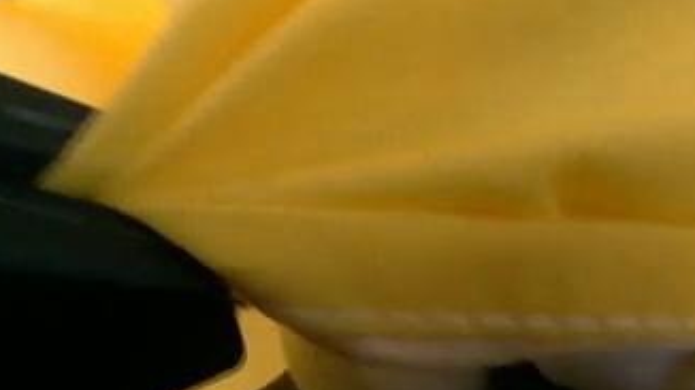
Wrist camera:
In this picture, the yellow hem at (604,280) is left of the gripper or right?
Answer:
right
